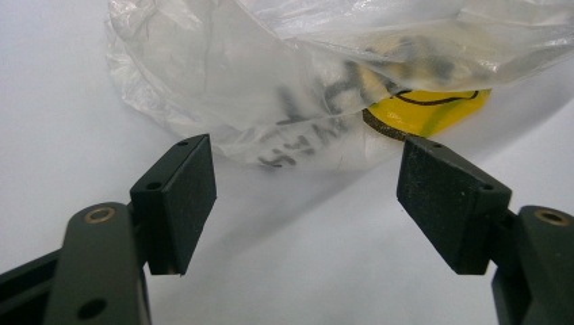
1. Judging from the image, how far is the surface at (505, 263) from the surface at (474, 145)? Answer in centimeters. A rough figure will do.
12
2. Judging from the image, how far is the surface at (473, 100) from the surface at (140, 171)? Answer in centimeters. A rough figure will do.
20
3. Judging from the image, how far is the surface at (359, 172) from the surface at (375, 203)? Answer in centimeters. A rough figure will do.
2
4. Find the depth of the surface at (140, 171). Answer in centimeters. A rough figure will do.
15
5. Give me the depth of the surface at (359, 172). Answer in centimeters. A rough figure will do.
15
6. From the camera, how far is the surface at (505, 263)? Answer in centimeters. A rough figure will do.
7
